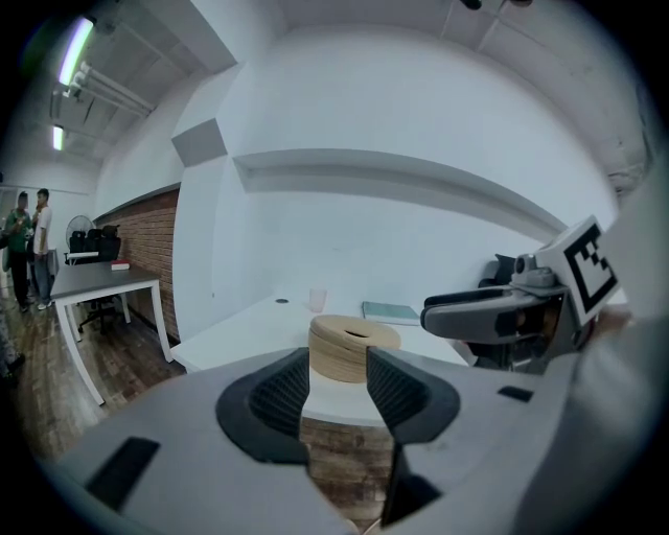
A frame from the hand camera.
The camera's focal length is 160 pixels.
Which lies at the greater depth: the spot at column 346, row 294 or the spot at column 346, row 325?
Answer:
the spot at column 346, row 294
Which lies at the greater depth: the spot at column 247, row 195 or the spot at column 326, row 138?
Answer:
the spot at column 247, row 195
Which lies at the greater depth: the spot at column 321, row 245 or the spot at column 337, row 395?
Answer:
the spot at column 321, row 245
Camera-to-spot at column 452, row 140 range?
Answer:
51.2 cm
